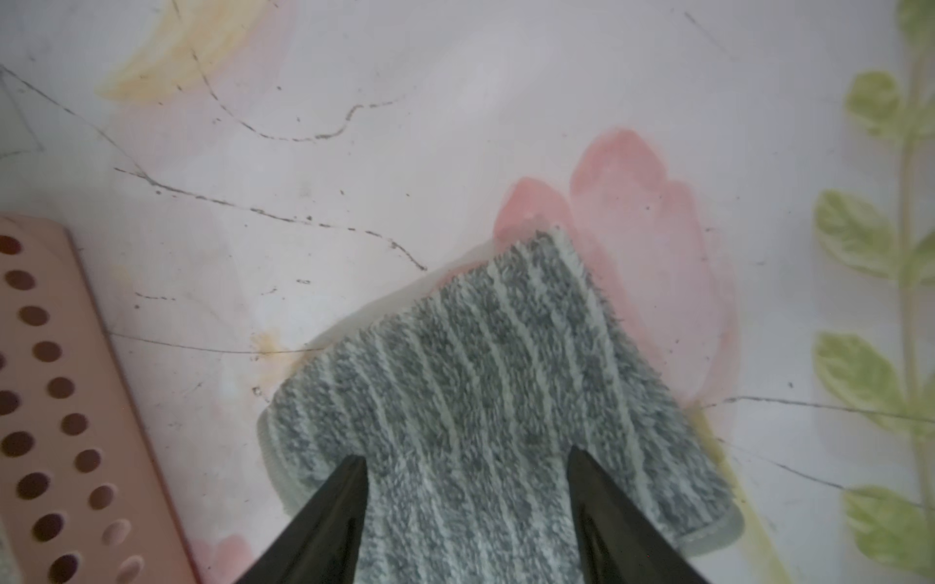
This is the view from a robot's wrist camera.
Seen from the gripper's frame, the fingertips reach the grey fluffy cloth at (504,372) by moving 1.4 centimeters to the right, 0.9 centimeters up and 3.1 centimeters forward.
